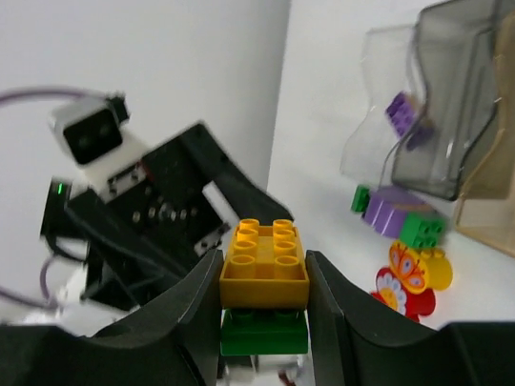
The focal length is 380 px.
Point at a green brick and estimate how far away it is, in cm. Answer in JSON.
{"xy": [264, 330], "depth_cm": 12.6}
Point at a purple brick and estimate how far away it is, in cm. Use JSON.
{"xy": [401, 115], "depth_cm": 41.3}
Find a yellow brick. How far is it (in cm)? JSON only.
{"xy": [264, 261], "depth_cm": 13.6}
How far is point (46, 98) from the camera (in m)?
0.73
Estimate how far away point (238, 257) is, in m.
0.14
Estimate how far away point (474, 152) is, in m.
0.29
